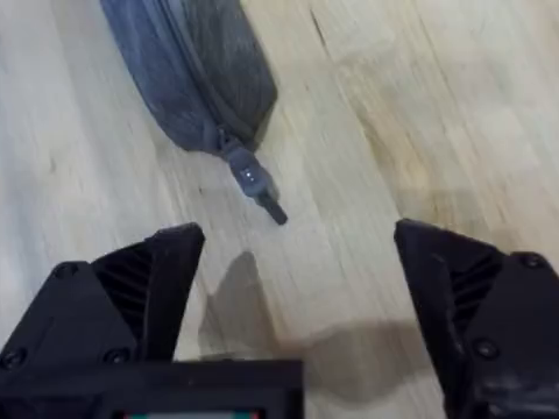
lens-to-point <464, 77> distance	26.9 cm
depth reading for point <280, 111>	28.6 cm
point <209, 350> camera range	26.8 cm
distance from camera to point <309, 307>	26.1 cm
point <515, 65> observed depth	26.5 cm
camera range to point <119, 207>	29.5 cm
